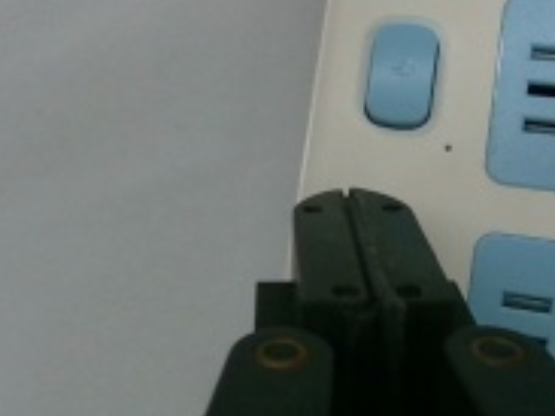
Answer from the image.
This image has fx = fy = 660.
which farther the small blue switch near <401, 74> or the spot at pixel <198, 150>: the spot at pixel <198, 150>
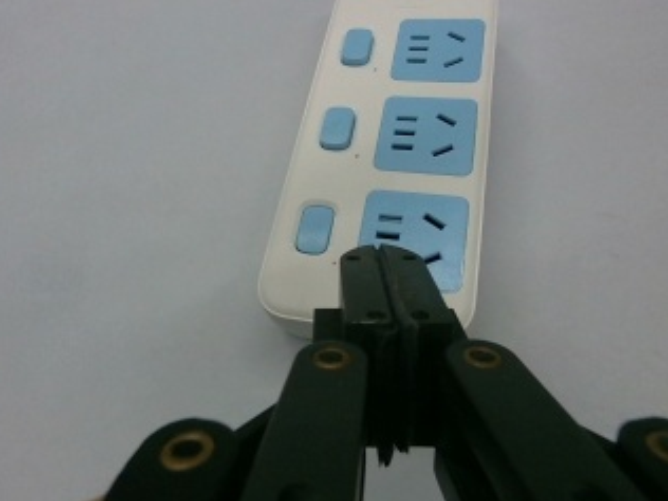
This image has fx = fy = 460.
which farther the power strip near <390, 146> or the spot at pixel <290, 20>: the spot at pixel <290, 20>
